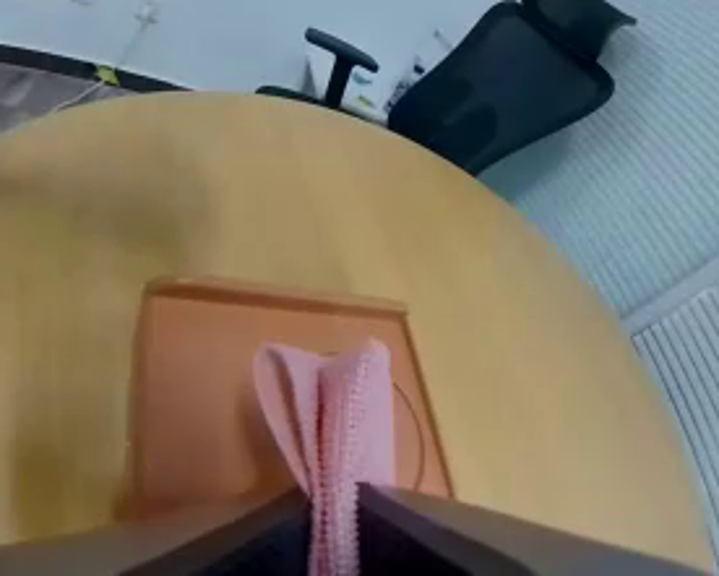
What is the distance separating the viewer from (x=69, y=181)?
0.244m

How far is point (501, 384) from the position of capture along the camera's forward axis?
1.204 ft

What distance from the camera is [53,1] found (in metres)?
1.071

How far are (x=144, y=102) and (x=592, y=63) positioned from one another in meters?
0.948

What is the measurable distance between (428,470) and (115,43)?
1841 millimetres

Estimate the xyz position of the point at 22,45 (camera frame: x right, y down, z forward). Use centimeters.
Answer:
(-136.6, -100.5, 115.2)

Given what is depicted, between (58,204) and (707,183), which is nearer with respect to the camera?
(58,204)

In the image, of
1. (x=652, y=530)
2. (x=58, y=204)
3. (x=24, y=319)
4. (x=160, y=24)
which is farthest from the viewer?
(x=160, y=24)

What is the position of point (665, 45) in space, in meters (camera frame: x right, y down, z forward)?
(0.741, -0.588, 0.731)

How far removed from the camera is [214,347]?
0.163 metres

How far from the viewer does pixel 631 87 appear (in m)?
0.815

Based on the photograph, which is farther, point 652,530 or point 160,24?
point 160,24

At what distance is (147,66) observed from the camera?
54.88 inches

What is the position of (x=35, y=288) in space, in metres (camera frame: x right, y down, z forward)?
(-0.192, -0.001, 0.193)

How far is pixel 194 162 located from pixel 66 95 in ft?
4.955

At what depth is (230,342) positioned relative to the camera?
0.550 ft

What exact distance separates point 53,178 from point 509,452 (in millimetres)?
429

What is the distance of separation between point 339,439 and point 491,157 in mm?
972

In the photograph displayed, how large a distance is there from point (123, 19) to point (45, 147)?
1502mm

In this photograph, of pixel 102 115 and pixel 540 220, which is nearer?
pixel 102 115

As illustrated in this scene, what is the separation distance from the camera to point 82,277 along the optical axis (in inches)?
8.41

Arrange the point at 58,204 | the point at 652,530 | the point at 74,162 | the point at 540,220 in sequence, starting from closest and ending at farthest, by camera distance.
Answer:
the point at 58,204
the point at 74,162
the point at 652,530
the point at 540,220

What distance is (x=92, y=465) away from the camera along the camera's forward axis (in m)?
0.162
